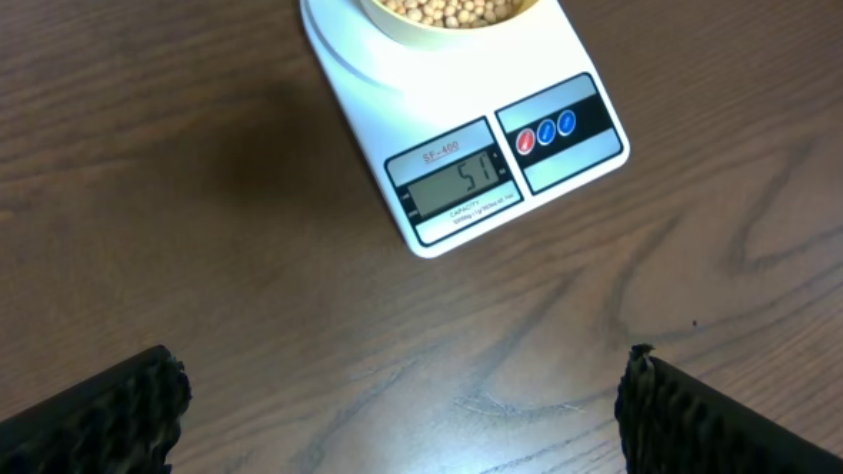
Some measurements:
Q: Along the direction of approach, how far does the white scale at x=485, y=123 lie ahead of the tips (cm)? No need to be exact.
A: 20
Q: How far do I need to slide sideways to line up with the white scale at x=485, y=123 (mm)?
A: right 45
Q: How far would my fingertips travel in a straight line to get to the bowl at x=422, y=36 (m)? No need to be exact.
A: 0.19
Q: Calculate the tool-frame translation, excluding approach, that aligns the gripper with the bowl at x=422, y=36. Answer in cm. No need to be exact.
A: right 1 and up 5
